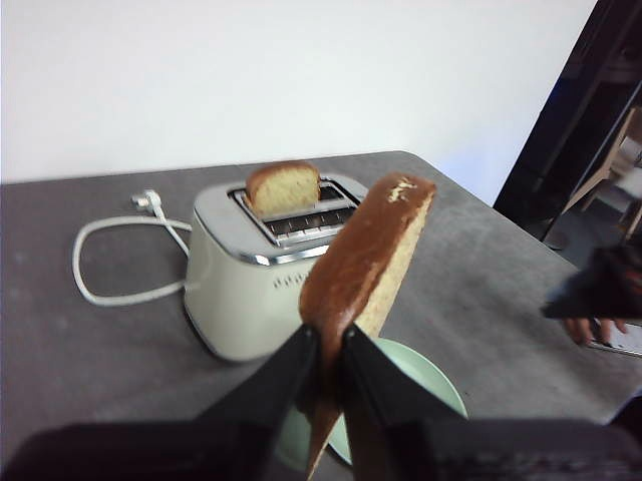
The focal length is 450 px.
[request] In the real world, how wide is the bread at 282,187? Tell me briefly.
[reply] The physical width of the bread at 282,187 comes out to 6.0 cm.
